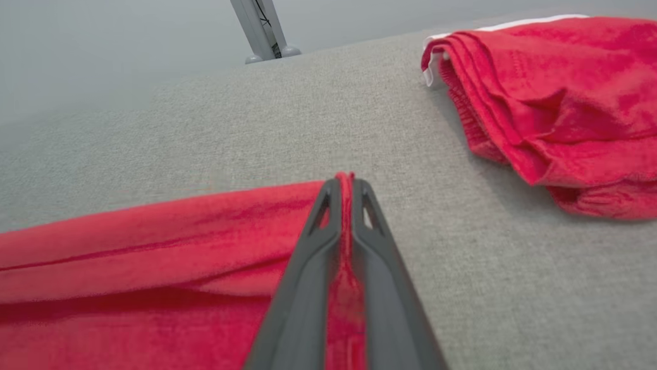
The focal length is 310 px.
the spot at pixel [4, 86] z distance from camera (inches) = 26.9
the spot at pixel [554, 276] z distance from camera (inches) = 4.9
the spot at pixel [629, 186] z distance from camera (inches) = 4.8
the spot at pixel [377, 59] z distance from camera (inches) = 11.1
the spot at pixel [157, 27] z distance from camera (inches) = 23.1
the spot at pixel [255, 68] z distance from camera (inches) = 13.4
